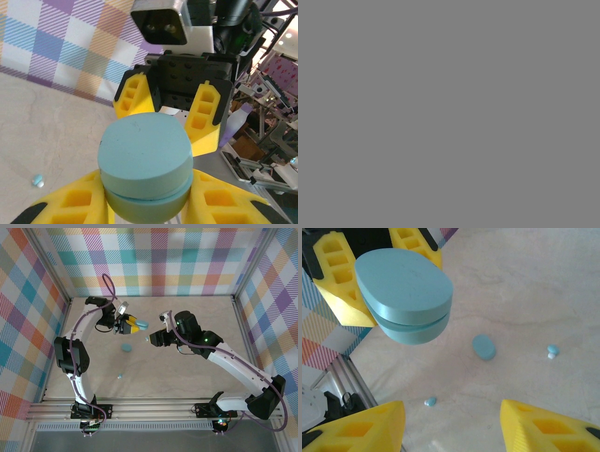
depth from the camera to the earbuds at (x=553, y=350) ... 34.1 cm
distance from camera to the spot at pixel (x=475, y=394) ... 38.3 cm
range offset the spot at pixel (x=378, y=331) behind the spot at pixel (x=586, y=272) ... 23.8 cm
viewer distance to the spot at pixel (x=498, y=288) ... 48.2 cm
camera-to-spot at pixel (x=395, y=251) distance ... 10.1 cm
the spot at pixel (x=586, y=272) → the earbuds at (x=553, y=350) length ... 20.4 cm
